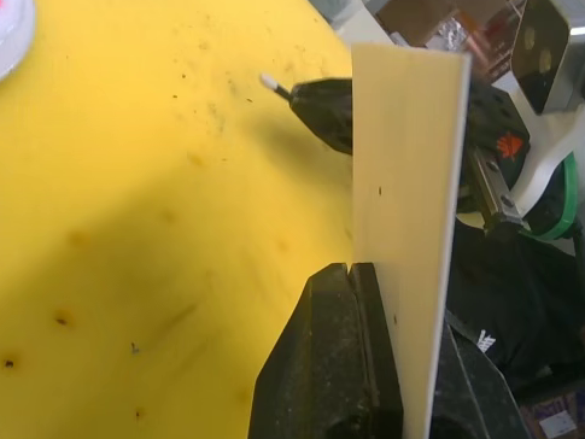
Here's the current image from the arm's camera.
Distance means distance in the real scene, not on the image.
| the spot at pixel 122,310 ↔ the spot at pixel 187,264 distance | 3 centimetres |
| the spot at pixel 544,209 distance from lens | 22 centimetres |
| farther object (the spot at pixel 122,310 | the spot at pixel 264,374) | The spot at pixel 122,310 |
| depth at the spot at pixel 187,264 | 15 centimetres |
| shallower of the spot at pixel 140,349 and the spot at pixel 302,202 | The spot at pixel 140,349 |
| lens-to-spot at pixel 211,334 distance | 14 centimetres |
